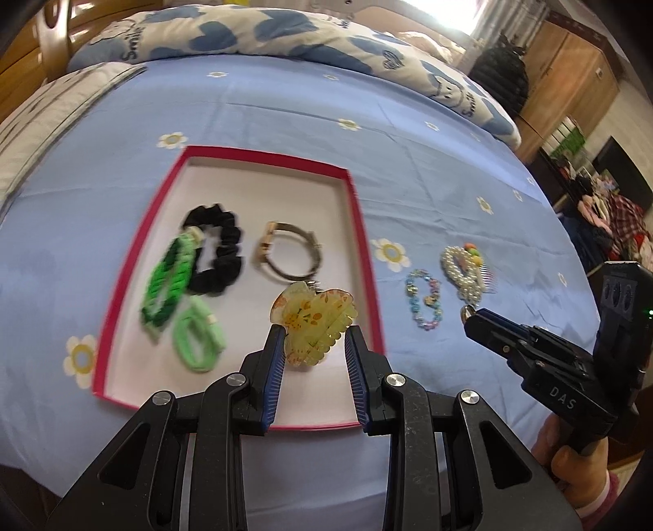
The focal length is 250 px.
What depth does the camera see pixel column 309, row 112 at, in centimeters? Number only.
42
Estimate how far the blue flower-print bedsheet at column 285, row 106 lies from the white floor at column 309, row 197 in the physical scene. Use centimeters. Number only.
25
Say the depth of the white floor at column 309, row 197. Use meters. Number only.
0.29
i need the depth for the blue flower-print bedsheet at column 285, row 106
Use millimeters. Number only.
406
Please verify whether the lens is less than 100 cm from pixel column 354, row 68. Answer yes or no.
yes
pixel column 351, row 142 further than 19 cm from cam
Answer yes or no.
yes
